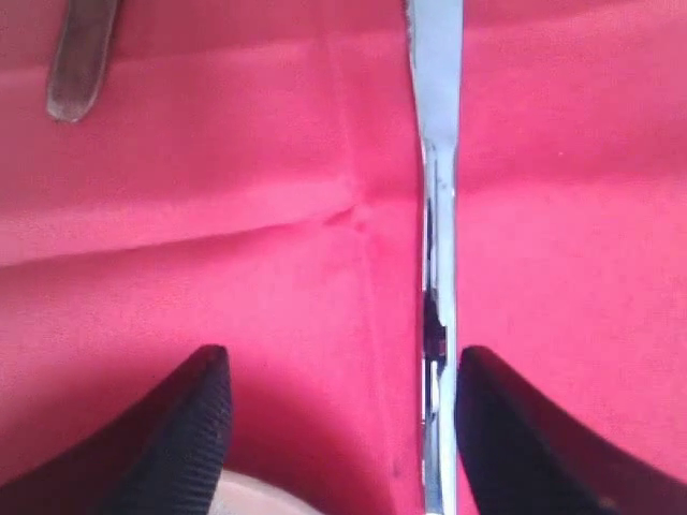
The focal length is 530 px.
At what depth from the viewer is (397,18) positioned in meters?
0.153

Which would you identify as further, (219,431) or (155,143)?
(155,143)

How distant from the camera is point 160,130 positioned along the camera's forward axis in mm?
151

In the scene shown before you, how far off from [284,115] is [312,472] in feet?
0.342

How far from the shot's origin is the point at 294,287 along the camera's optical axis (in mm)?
154

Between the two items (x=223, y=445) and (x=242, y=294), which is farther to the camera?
(x=242, y=294)

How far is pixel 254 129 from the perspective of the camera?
152 millimetres

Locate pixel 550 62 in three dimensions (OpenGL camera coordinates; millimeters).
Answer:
(60, 50, -154)

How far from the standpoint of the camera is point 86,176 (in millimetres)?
150

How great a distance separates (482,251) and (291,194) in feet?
0.191

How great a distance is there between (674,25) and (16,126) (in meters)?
0.190

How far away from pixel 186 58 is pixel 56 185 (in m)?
0.051

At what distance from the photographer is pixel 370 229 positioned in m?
0.154

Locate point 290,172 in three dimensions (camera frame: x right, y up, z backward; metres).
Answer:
(-0.015, 0.019, -0.153)

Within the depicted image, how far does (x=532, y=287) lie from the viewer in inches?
6.14

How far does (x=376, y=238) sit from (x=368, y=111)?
1.46 inches

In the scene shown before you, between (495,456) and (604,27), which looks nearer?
(495,456)

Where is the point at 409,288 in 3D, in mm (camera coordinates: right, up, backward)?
(20, -15, -155)

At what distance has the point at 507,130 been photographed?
155mm

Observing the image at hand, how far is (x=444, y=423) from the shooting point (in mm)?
155

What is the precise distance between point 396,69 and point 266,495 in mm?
123
